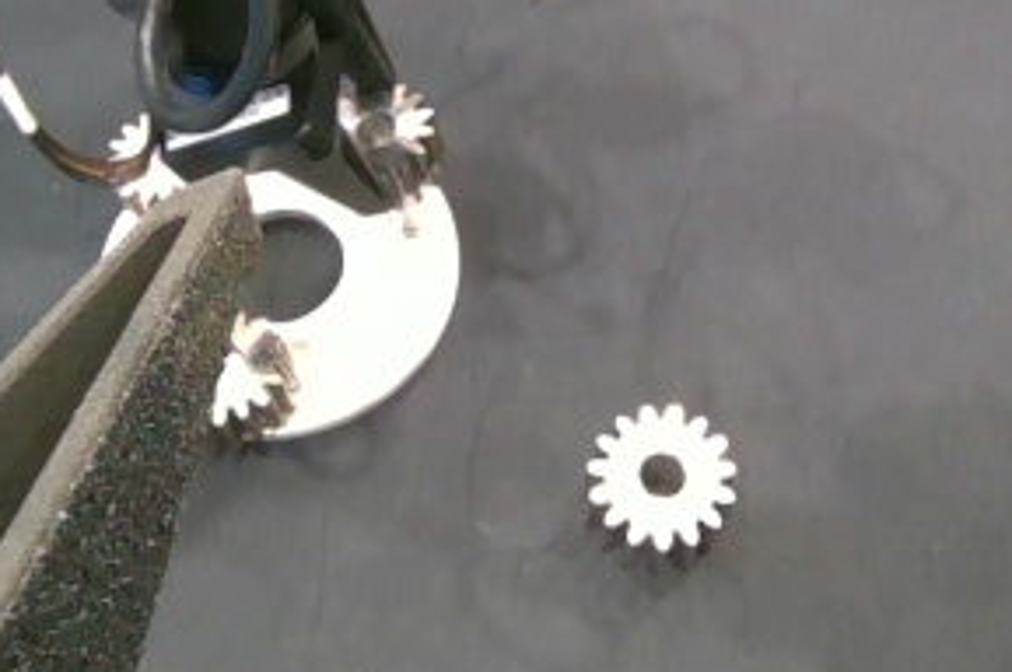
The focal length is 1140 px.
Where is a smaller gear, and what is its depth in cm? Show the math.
Location: (663, 470)
Edges: (661, 411), (661, 551)
Size in the image = 551 - 411 = 140 px
Actual size: about 4.9 cm
Depth = focal length * actual size / size in the image = 1140 * 4.9 / 140 = 39.9 cm
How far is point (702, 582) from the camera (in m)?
0.39
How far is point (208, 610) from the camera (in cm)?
38.6
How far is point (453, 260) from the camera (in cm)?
44.5
